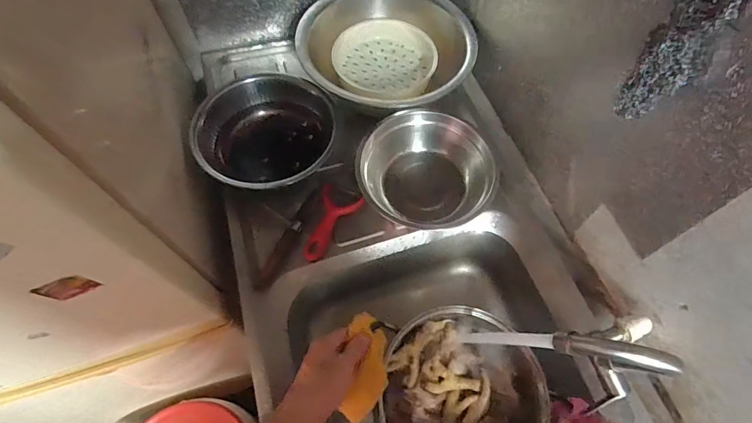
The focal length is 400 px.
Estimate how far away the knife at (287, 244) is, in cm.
66.2
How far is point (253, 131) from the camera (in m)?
0.649
